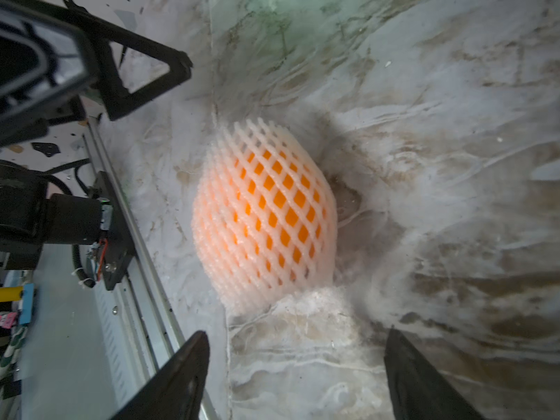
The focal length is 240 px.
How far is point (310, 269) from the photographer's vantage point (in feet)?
0.358

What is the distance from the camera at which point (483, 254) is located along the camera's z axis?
0.102 meters

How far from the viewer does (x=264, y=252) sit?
106mm

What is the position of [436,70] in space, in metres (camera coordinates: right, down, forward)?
(0.088, -0.072, 0.124)

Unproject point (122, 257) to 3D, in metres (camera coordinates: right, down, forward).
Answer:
(-0.199, 0.056, 0.316)

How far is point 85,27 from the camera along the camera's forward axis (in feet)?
0.536

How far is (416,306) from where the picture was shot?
115 mm

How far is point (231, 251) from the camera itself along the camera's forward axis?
111 mm

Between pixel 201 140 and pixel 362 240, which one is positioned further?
pixel 201 140

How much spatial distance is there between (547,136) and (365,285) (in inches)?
4.09

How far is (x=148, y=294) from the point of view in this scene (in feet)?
0.931

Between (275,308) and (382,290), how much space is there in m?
0.077

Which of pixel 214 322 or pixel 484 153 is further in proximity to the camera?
pixel 214 322

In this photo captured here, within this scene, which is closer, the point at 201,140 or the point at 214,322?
the point at 214,322

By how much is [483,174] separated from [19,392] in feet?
2.881

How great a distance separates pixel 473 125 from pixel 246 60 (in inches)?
7.99

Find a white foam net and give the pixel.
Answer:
(263, 222)

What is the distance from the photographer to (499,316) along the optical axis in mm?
95
